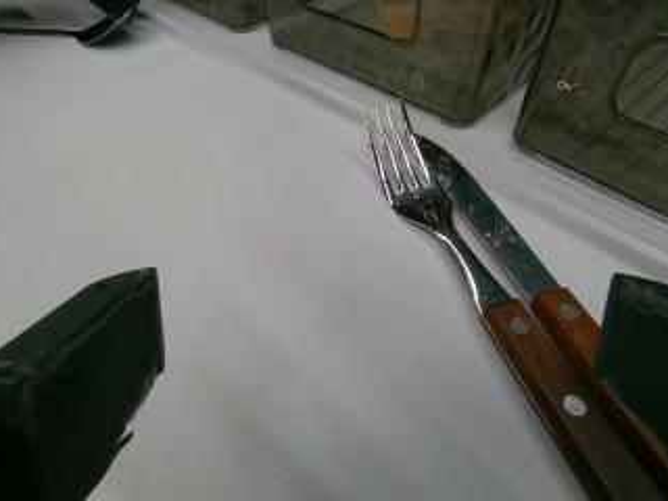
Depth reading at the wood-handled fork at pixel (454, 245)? Around 16.9 cm
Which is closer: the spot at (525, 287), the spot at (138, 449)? The spot at (138, 449)
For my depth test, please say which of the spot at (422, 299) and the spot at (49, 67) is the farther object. The spot at (49, 67)
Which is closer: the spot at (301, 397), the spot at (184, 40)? The spot at (301, 397)
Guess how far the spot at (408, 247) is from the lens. Around 17.3 cm
